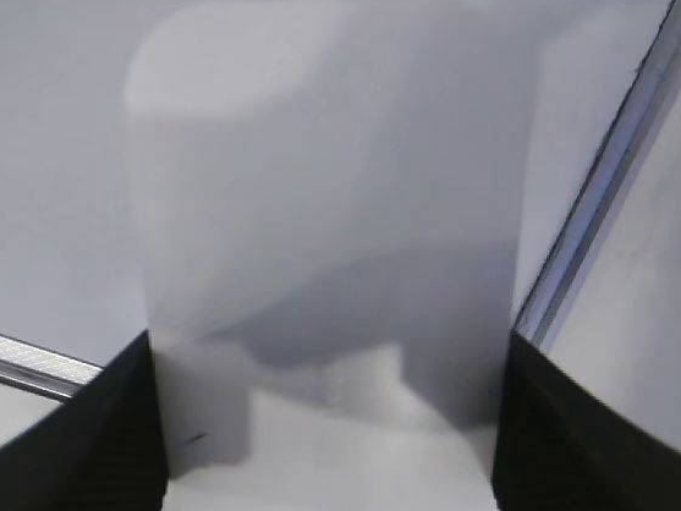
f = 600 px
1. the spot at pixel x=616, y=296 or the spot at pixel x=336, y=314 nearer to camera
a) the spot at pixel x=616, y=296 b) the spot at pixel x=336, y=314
b
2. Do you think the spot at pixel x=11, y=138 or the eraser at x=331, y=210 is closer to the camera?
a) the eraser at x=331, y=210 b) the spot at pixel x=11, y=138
a
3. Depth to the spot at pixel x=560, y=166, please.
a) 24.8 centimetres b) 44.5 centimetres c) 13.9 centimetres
a
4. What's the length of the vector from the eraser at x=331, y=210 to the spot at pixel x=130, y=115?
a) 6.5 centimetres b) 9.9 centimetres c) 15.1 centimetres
c
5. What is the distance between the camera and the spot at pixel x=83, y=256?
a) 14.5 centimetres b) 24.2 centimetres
b
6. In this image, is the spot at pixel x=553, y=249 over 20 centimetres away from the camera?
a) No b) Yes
b
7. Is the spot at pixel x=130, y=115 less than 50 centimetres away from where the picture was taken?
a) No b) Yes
b
